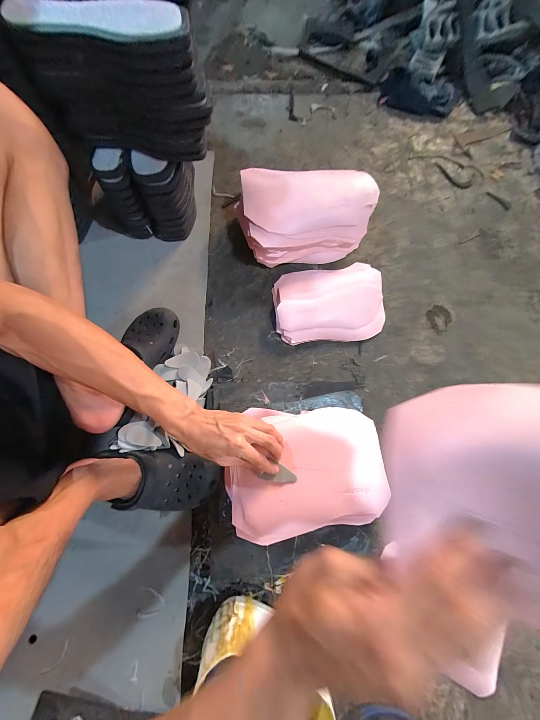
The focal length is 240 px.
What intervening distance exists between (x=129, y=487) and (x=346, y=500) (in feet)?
1.19

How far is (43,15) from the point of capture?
13.34 inches

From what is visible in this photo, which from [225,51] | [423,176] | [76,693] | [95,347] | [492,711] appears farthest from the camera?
[225,51]

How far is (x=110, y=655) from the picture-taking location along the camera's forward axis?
41.4 centimetres

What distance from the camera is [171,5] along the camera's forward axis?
0.34 metres

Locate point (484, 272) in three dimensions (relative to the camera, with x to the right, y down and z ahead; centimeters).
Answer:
(55.2, -22.6, 62.6)

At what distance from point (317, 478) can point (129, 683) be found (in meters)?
0.44

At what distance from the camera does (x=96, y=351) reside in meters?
0.31

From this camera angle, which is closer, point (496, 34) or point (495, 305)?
point (495, 305)

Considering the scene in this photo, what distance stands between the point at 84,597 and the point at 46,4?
3.014 feet

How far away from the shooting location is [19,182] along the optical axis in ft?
1.08

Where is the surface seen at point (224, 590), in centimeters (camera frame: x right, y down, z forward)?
(-8.5, 43.0, 45.3)

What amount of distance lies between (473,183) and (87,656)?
1.35 m

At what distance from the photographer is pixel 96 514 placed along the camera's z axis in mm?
475

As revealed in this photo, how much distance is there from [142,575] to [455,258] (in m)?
0.99

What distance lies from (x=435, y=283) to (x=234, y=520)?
700 millimetres

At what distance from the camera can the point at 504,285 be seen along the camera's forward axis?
2.037 feet

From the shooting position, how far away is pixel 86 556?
17.85 inches

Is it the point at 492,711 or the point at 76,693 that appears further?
the point at 492,711

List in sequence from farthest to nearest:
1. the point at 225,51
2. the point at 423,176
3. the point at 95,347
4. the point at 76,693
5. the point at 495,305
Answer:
1. the point at 225,51
2. the point at 423,176
3. the point at 495,305
4. the point at 76,693
5. the point at 95,347

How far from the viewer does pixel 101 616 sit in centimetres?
42.6

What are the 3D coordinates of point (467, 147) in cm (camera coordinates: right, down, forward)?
(56.5, -61.0, 69.8)

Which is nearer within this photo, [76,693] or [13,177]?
[13,177]
